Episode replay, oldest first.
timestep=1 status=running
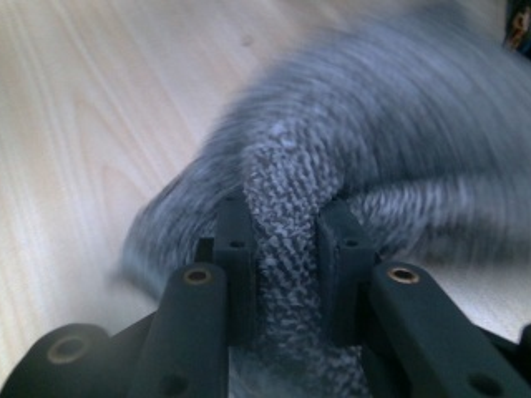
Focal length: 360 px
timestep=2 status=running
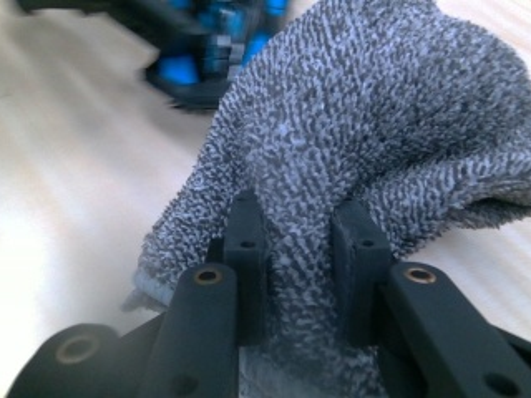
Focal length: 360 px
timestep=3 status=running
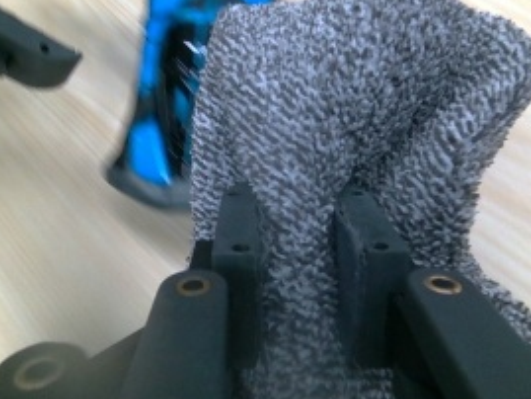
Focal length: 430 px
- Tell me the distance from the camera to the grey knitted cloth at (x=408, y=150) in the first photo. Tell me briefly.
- Looks like 4 inches.
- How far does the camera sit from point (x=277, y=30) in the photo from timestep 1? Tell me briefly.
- Depth: 6 inches.
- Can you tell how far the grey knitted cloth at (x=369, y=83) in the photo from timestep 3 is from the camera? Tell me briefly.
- It's about 4 inches away.
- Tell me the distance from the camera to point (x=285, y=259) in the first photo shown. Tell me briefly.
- Looks like 3 inches.
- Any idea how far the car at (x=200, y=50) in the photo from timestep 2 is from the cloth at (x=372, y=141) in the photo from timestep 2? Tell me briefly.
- That's roughly 4 inches.
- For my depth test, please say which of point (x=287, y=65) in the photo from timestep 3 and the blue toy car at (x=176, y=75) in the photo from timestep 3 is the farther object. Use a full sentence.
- The blue toy car at (x=176, y=75) in the photo from timestep 3 is farther.
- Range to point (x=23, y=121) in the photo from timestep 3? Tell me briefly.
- Its depth is about 9 inches.
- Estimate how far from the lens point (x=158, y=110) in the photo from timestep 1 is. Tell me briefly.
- 6 inches from the camera.
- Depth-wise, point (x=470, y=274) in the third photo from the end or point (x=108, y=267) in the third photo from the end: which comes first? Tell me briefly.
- Closer: point (x=470, y=274) in the third photo from the end
